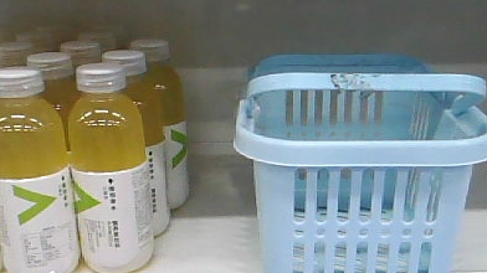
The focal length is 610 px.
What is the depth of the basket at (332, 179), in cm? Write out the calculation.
True span ≈ 15.8 cm
Opposite edges: (255, 179), (468, 179)
Span in the image = 468 - 255 = 213 px
Distance = focal length · true span / span in the image = 610 · 15.8 / 213 = 45.2 cm
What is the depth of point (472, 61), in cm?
83.4
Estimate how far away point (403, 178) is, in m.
0.449
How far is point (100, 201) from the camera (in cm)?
51.8
